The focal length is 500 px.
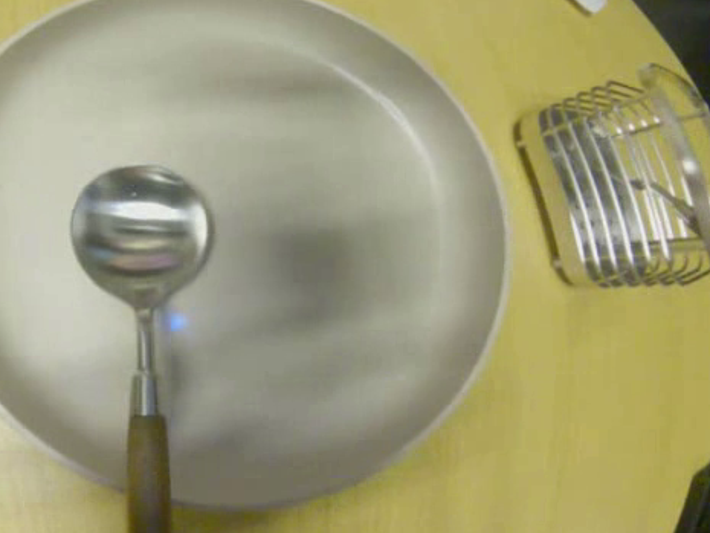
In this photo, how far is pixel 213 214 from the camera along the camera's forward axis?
0.599ft

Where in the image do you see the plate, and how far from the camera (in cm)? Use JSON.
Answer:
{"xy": [391, 176], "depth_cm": 21.7}

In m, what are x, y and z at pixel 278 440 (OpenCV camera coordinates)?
(-0.025, 0.070, 0.167)

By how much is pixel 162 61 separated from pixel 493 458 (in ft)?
0.82

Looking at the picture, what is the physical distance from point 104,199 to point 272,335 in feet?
0.27

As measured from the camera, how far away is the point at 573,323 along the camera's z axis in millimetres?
261

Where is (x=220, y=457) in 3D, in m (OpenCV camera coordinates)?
(-0.043, 0.074, 0.154)

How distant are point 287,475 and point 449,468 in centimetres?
9.1

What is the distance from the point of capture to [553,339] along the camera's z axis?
25.2 centimetres

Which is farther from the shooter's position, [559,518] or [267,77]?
[559,518]

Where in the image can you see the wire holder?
[613,191]

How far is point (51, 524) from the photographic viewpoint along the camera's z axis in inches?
5.43

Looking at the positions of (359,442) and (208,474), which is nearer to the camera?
(208,474)

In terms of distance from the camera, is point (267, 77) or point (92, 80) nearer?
point (92, 80)

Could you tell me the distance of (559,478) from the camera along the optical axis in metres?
0.24

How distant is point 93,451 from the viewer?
132 mm

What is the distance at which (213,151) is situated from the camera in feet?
0.62

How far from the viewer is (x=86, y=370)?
147mm

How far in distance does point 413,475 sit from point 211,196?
0.16m
